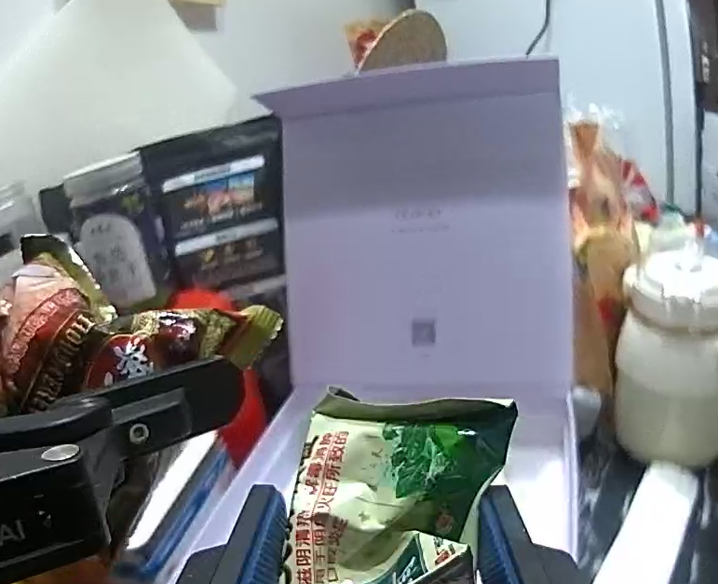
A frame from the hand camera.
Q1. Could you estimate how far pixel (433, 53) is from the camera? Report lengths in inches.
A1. Looks like 29.7 in.

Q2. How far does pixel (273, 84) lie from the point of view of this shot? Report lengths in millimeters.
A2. The camera is 803 mm from pixel (273, 84).

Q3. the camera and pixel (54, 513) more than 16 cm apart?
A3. no

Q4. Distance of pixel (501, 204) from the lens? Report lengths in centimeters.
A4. It's roughly 40.6 cm from the lens.

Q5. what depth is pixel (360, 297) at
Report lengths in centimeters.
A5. About 44.2 cm.

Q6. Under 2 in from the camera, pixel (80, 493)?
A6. no

